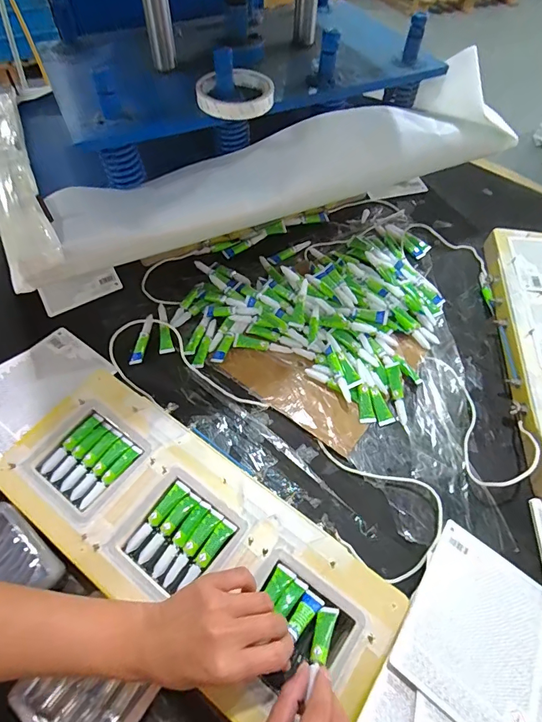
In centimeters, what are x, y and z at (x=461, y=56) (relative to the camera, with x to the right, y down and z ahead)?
(24.7, -39.4, 53.2)

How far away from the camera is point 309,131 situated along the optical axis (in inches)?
19.77

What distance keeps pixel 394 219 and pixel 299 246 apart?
0.576 feet

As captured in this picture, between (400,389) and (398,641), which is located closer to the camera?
(398,641)

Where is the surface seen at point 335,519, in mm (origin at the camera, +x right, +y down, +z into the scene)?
(72, 177, 453)

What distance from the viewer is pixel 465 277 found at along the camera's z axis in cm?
65.2

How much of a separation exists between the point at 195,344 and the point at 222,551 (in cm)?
27.2

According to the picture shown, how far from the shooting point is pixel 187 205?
1.587 ft

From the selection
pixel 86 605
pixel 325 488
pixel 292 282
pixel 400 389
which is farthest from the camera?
pixel 292 282

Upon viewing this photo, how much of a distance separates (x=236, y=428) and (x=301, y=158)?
347 millimetres

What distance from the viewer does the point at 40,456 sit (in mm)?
442

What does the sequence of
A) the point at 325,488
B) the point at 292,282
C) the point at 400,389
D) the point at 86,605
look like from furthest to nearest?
the point at 292,282 > the point at 400,389 > the point at 325,488 > the point at 86,605

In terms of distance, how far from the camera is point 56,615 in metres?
0.303

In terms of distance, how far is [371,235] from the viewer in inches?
27.05

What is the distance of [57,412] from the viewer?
469 mm

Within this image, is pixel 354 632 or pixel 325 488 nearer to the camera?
pixel 354 632

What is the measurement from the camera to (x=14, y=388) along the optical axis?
0.514 m

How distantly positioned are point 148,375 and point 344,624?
36.4cm

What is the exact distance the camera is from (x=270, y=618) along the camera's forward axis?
31.9cm

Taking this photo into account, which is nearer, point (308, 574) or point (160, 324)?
point (308, 574)

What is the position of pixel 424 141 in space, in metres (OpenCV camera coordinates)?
(0.203, -0.293, 0.544)

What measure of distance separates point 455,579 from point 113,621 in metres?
0.323

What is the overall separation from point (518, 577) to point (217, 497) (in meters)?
0.321
